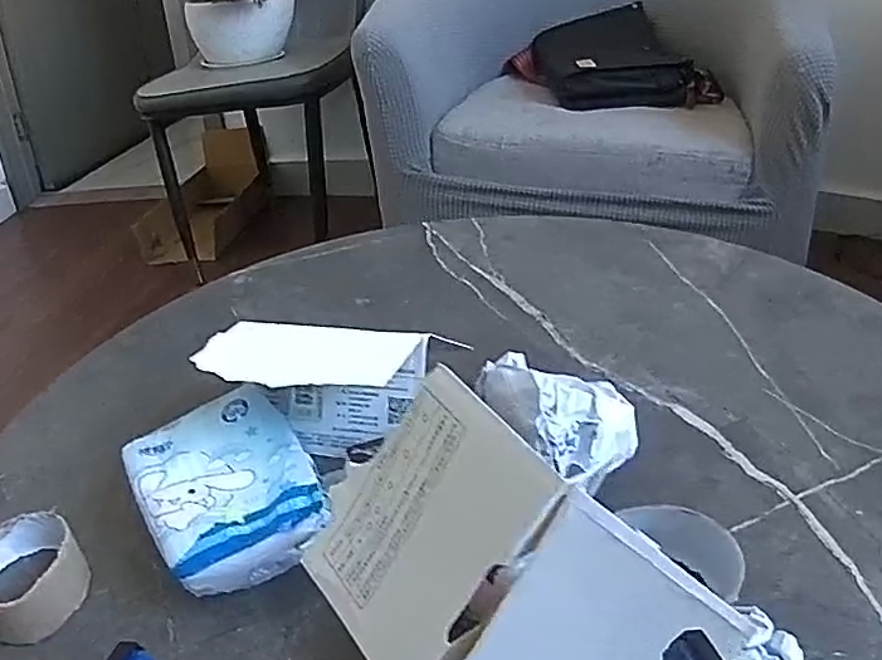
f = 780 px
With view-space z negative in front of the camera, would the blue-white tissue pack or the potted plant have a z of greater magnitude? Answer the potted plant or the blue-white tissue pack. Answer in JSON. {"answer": "the potted plant"}
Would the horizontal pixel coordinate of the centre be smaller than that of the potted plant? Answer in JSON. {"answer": "no"}
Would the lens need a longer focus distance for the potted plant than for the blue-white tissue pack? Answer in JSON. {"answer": "yes"}
